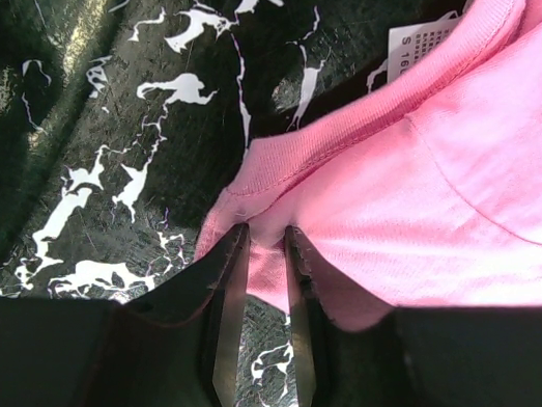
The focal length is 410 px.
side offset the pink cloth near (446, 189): 66 millimeters to the right
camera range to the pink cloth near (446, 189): 147 millimeters
